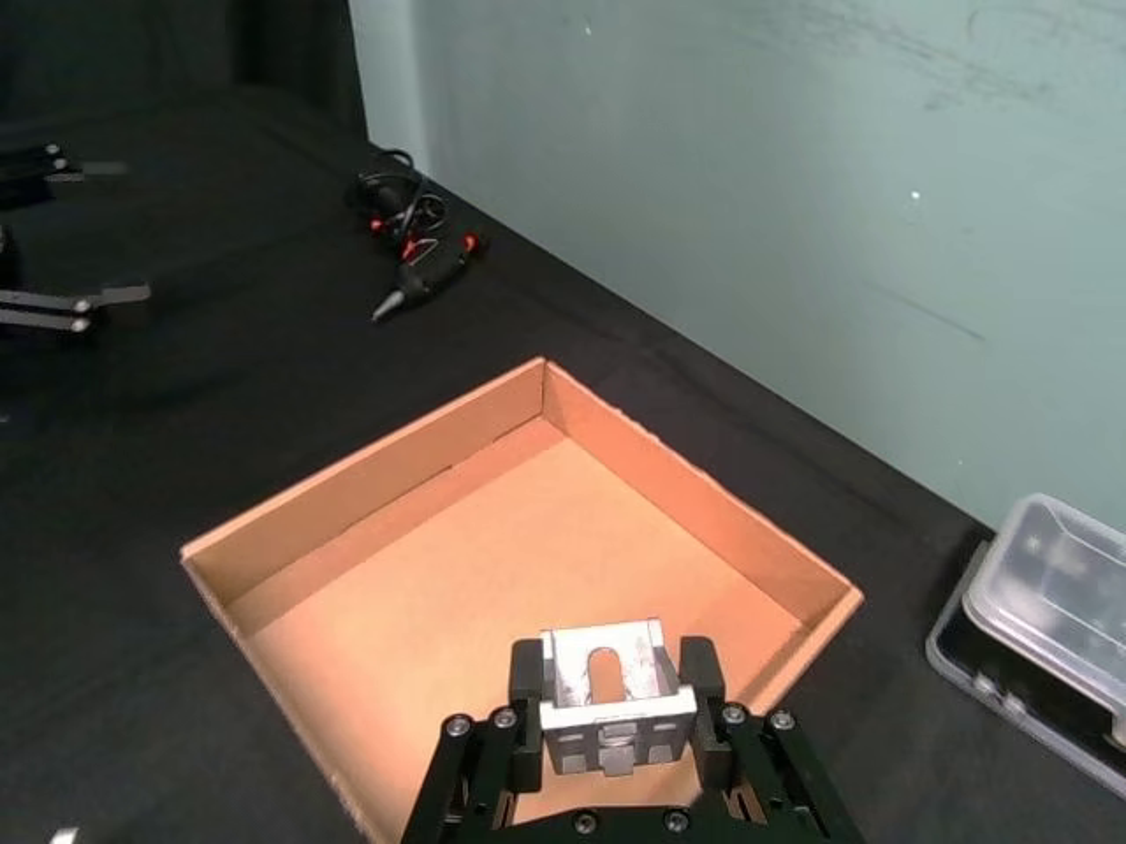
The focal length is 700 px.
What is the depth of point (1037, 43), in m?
0.48
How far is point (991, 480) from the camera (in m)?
0.65
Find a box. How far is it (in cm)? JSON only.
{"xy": [377, 589], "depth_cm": 31.6}
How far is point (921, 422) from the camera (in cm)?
67.6
